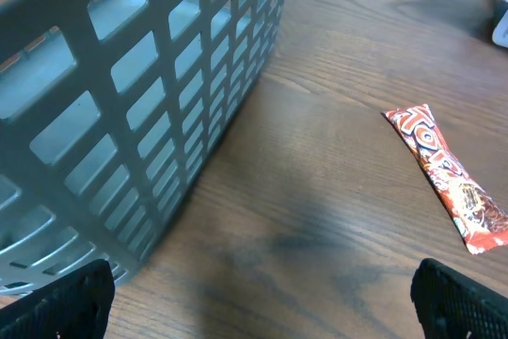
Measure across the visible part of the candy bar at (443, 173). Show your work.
Real size ≈ 16.9 cm
Opposite edges: (394, 110), (500, 245)
Size in pixels = sqrt((500 - 394)^2 + (245 - 110)^2) = 172 px
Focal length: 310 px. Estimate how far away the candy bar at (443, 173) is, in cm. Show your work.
Distance from the camera = focal length * real size / size in pixels = 310 * 16.9 / 172 = 30.5 cm
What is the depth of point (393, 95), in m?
0.382
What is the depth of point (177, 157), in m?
0.217
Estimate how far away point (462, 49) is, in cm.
44.2
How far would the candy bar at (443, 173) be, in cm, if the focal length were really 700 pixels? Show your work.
Distance from the camera = focal length * real size / size in pixels = 700 * 16.9 / 172 = 68.8 cm
